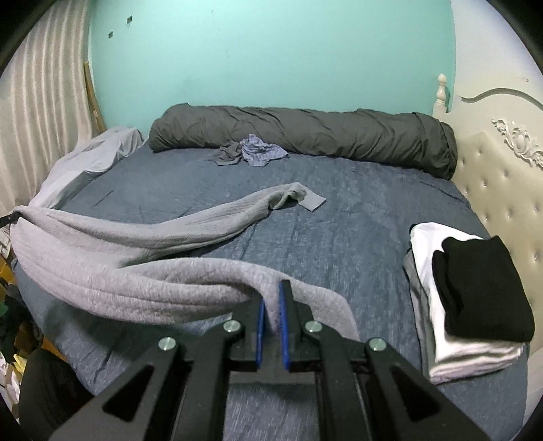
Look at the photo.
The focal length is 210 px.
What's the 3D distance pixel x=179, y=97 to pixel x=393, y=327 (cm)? 166.9
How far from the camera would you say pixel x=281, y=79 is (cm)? 96.7
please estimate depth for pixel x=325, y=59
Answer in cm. 82.6
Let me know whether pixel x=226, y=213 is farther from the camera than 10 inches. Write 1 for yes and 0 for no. 1
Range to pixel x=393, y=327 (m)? 0.341
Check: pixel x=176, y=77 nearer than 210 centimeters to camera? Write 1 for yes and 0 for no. 1
